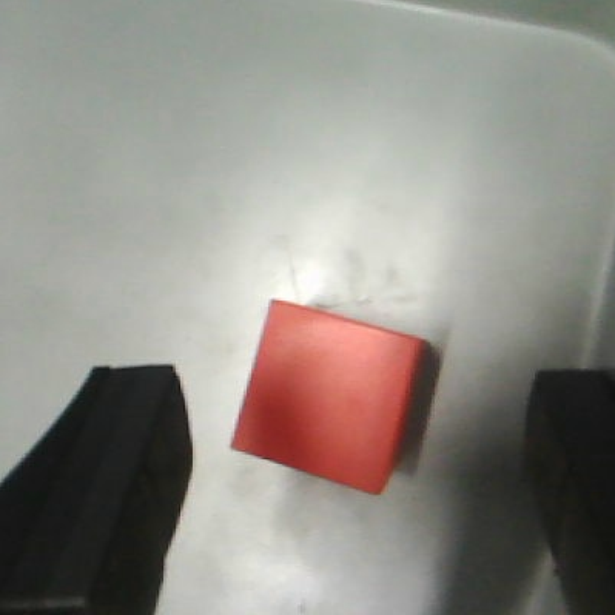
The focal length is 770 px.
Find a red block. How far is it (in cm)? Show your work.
Position in the image: (329, 398)
Opposite edges: (252, 376), (406, 418)
Apparent size = √((406 − 252)² + (418 − 376)²) = 160 px
True size ≈ 3.7 cm
Depth = focal length × true size / apparent size = 770 × 3.7 / 160 = 17.8 cm
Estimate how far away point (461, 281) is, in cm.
21.0
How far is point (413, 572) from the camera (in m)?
0.200
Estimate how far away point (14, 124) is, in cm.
24.9
